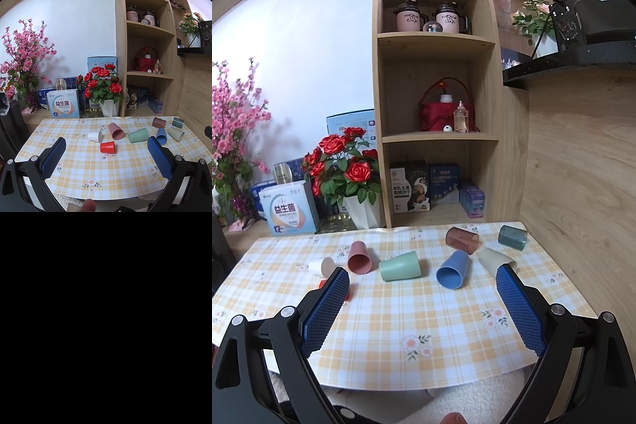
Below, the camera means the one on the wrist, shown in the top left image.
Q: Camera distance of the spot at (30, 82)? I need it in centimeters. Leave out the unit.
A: 88.4
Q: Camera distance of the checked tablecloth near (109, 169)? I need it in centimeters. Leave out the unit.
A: 37.2
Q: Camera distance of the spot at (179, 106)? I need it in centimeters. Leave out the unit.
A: 74.4
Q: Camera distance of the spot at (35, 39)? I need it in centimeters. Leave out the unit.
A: 71.5
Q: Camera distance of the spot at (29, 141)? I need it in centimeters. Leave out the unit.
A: 49.0
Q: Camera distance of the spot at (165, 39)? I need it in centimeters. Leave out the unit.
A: 63.6
